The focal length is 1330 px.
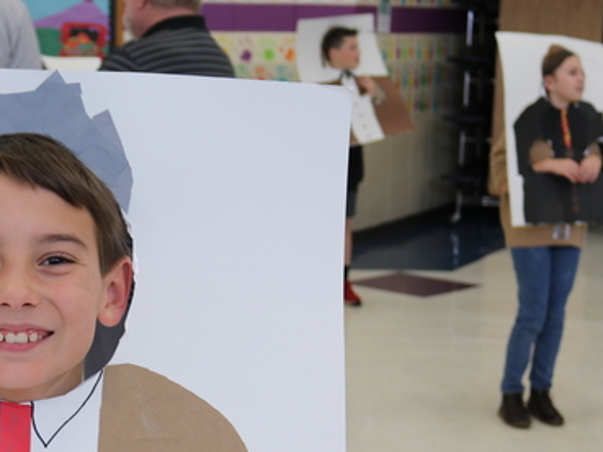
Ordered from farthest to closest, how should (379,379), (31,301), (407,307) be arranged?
(407,307) > (379,379) > (31,301)

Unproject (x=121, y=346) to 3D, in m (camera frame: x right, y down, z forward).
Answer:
(-0.14, 0.09, 1.01)

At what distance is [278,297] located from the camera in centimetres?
103

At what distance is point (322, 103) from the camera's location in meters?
1.05

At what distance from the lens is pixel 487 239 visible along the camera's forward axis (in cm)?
872

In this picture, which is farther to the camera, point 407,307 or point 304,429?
point 407,307

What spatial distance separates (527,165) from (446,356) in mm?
1320

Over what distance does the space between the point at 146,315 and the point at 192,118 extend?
0.52 ft

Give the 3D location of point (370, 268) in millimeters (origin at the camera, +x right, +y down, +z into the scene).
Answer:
(374, 240, 7531)

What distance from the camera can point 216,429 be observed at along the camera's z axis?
1.00m

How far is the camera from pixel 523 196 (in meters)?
4.21

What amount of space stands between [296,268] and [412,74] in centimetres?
834

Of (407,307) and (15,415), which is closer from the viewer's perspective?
(15,415)

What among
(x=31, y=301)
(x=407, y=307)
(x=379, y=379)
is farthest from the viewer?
(x=407, y=307)

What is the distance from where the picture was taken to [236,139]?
105 cm

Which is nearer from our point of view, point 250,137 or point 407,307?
point 250,137

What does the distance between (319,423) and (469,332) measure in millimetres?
4886

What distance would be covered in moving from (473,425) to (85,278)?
3498 millimetres

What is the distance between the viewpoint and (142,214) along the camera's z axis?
102cm

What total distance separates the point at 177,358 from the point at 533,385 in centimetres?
359

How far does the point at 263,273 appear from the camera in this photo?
1.03m

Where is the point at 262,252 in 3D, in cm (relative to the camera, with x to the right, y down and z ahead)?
(-3, 2, 103)

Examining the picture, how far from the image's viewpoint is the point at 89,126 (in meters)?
1.02
